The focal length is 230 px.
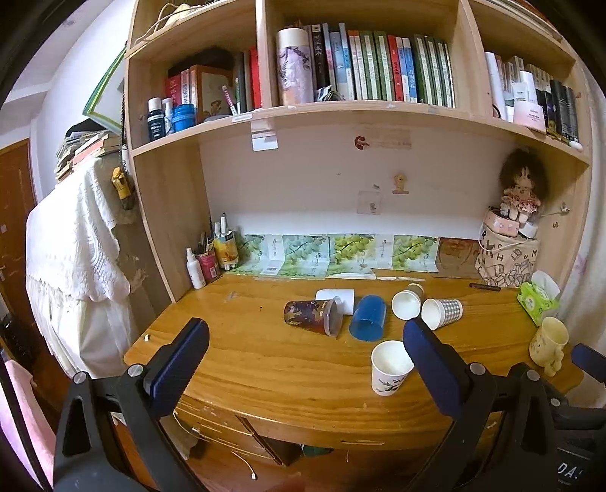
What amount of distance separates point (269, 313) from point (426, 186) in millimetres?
564

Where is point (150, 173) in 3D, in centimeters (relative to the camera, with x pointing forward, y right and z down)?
(49.2, -40.6, -21.2)

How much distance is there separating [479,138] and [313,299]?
0.687m

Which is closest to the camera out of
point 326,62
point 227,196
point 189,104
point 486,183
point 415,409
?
point 415,409

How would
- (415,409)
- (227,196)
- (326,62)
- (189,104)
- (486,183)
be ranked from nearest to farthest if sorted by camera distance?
1. (415,409)
2. (326,62)
3. (189,104)
4. (486,183)
5. (227,196)

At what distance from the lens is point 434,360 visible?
0.077m

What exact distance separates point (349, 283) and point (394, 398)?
0.374 meters

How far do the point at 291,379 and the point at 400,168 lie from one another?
59.9 cm

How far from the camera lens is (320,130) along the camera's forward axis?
595mm

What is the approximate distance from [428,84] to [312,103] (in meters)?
0.287

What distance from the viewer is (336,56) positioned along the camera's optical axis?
1.207 feet

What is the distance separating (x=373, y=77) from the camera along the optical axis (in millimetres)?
378

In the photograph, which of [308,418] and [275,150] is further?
[275,150]

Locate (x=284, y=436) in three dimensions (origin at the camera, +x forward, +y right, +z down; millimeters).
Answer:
(362, -39, 370)

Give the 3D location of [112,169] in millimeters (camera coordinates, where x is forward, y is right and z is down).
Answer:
(413, -485, -212)

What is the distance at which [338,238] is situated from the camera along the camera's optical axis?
28.74 inches

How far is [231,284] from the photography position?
698 millimetres

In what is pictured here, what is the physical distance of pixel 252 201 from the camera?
738 mm

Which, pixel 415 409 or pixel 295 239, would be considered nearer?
pixel 415 409

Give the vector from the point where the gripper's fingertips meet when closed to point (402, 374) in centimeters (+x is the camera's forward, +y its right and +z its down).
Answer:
(15.6, 14.6, 14.4)

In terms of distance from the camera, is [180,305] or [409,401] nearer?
[409,401]

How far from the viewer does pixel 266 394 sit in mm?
356

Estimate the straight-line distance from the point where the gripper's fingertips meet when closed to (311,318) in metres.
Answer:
0.341

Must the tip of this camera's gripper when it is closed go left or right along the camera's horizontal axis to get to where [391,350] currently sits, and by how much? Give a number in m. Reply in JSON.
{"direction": "right", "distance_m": 0.144}

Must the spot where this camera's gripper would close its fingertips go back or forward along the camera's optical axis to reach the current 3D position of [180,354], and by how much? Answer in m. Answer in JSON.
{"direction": "back", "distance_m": 0.051}

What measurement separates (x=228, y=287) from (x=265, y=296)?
0.437 feet

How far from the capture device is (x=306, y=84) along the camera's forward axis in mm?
334
